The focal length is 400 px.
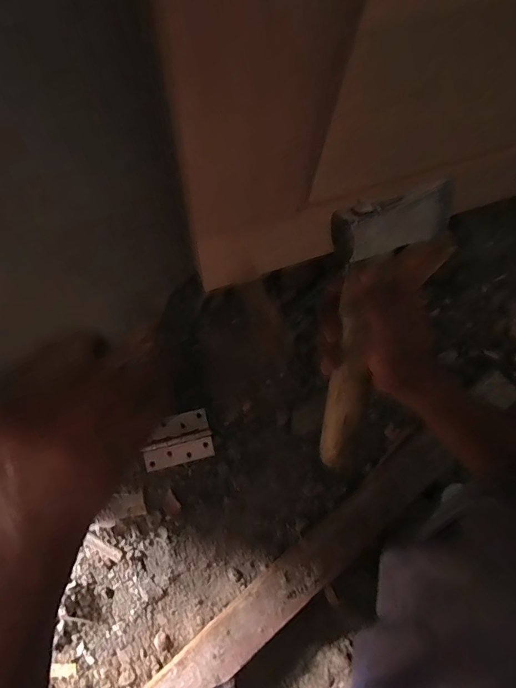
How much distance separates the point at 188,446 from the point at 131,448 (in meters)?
0.08

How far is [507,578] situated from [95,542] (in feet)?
1.72

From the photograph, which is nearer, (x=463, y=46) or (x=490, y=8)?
(x=490, y=8)

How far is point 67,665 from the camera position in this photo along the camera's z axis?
55.2cm

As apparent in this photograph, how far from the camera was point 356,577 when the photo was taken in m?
0.55

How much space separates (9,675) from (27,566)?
50mm

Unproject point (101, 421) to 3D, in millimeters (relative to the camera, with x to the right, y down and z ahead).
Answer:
(-217, 108, 556)

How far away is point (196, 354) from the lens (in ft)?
2.00

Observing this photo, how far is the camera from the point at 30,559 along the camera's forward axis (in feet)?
0.73

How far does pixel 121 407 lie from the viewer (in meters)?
0.57

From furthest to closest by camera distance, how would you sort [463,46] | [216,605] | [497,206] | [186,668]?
1. [463,46]
2. [497,206]
3. [216,605]
4. [186,668]

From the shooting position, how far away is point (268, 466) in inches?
23.40

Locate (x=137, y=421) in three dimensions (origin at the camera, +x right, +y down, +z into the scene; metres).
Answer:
(-0.173, 0.112, 0.576)

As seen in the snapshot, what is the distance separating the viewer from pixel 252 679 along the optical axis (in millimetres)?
540

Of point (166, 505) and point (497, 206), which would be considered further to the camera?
point (497, 206)

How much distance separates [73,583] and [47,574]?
41.1 centimetres

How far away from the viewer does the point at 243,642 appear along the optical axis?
19.90 inches

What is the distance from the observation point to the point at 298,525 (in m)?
0.57

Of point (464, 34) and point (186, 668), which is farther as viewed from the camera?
point (464, 34)

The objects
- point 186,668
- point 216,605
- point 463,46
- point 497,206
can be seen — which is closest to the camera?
point 186,668

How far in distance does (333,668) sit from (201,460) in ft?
1.06

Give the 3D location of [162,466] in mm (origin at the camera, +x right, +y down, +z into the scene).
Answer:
(-138, 177, 578)

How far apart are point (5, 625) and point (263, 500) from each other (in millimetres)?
411
